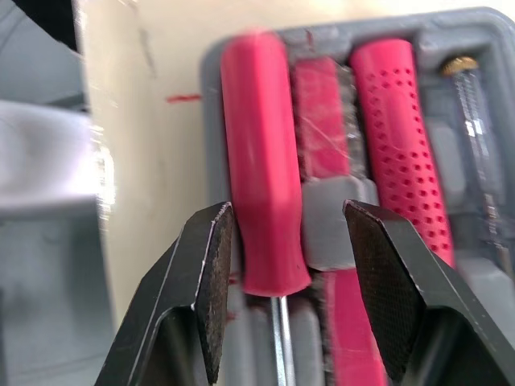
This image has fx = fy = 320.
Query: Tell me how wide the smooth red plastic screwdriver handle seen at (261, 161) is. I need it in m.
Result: 0.023 m.
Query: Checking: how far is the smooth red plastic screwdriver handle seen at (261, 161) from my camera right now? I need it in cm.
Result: 9.8 cm.
